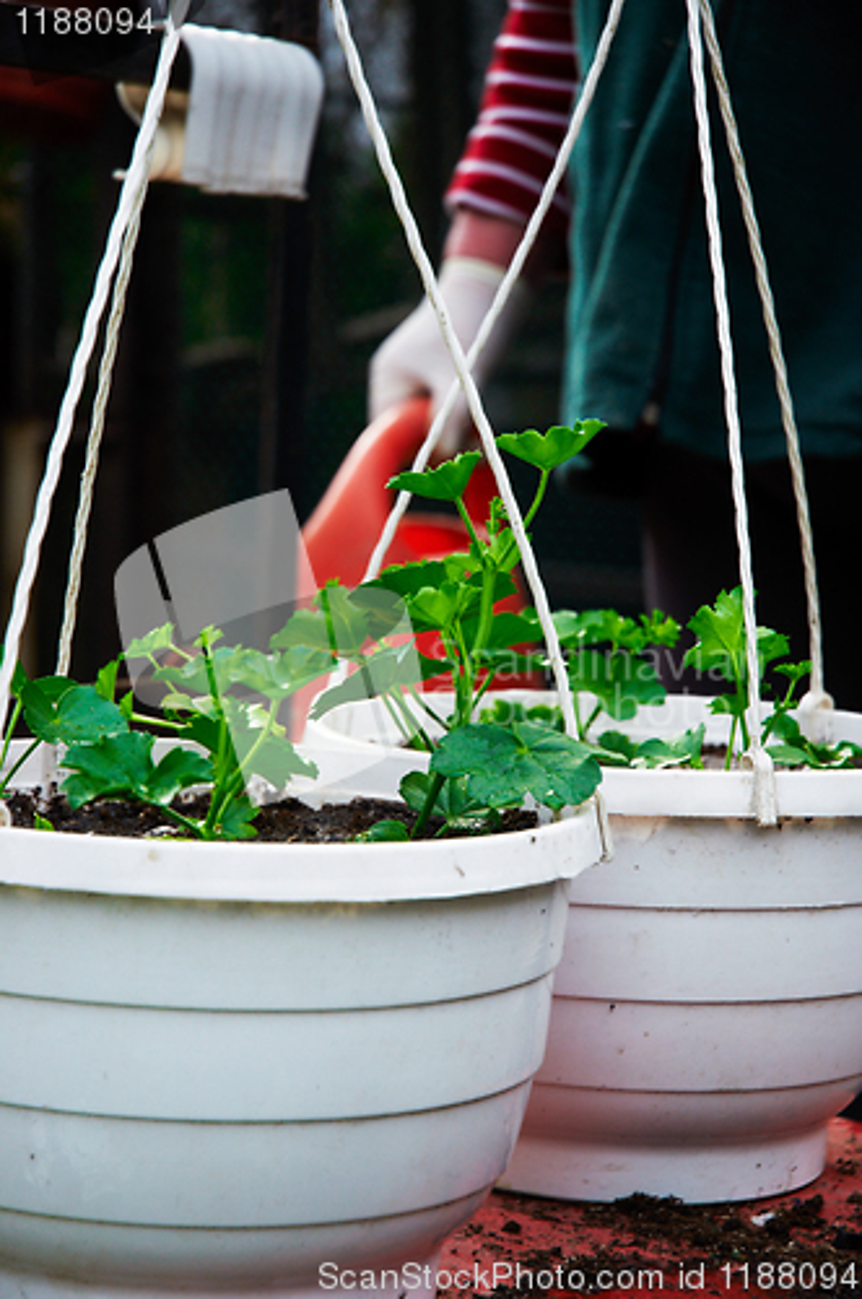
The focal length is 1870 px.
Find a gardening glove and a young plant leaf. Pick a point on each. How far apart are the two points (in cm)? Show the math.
Gardening glove: at (432, 354), depth ≈ 122.3 cm
Young plant leaf: at (517, 765), depth ≈ 67.7 cm
Offset in the image plane ≈ 23.7 cm
Depth offset = 122.3 − 67.7 = 54.6 cm
Total distance = √(offset in the image plane² + depth offset²) = √(23.7² + 54.6²) = 59.5 cm
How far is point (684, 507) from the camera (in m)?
1.08
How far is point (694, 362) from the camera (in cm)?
101.7
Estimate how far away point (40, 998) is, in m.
0.64
